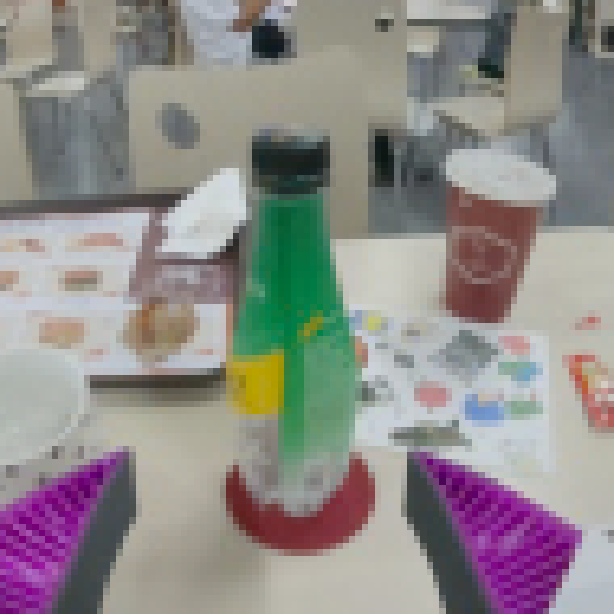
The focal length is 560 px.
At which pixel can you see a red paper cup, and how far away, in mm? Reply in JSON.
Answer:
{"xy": [500, 229], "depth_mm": 387}

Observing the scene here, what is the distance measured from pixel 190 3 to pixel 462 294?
2136mm

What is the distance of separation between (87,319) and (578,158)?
3.035 m

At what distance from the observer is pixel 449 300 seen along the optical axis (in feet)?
1.516

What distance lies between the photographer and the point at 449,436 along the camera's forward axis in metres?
0.358

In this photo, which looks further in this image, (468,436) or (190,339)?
(190,339)

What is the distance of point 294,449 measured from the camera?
24.4 cm

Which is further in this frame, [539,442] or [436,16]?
[436,16]

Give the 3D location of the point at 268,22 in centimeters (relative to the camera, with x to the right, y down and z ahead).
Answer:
(-16.6, -128.3, 232.8)

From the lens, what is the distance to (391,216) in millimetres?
2204

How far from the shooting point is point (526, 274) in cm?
50.9

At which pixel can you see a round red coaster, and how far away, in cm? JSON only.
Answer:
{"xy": [300, 533], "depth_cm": 29.6}

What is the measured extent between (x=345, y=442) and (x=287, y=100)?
0.634 metres

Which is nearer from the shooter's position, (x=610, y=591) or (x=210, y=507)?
(x=610, y=591)

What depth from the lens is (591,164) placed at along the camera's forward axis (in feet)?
8.995

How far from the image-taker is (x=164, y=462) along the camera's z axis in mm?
338

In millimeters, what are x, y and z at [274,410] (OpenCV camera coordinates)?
(-13, 43, 232)

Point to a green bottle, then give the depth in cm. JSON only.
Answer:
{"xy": [300, 339], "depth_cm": 21.5}

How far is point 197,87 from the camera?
72.4 centimetres

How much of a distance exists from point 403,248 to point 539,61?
148.2 cm

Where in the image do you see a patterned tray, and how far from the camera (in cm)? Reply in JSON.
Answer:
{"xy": [29, 294], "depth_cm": 46.3}
